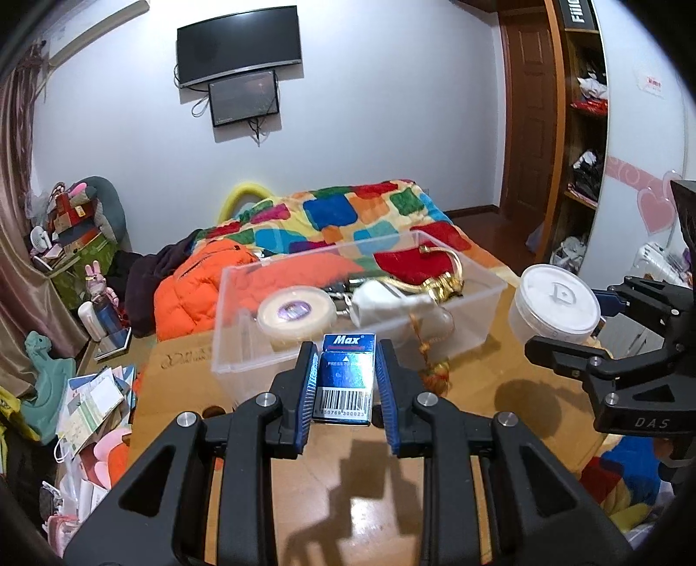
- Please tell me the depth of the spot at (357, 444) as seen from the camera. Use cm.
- About 17.7 centimeters.
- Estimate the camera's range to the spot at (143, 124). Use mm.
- About 1046 millimeters.
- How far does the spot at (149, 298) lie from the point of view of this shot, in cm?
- About 69.2 centimeters.
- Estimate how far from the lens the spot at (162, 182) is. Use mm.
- About 1292 millimeters.
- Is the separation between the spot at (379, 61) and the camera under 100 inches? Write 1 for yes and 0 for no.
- 1
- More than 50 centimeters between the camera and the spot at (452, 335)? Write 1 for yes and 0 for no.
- 0
